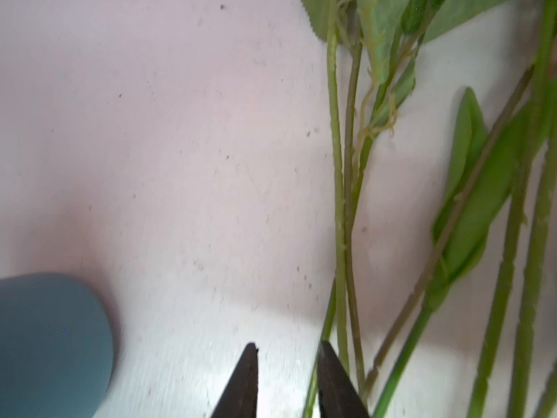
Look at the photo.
the stem seen at x=555, y=383 distance from fingertips - 13.3 centimetres.
